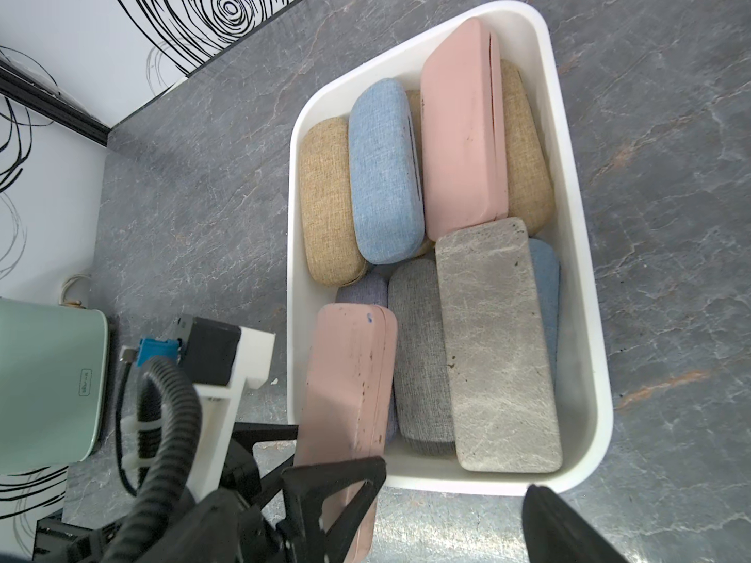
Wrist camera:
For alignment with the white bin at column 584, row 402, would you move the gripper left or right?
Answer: right
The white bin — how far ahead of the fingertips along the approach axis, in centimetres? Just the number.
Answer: 10.9
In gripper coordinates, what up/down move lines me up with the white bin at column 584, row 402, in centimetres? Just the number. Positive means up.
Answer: -5.9
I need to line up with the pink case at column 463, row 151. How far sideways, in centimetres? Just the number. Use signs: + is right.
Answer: +6.3
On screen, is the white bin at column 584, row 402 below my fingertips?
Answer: No
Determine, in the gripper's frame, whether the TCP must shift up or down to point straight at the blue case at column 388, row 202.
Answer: up
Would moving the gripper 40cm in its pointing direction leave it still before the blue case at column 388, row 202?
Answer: No
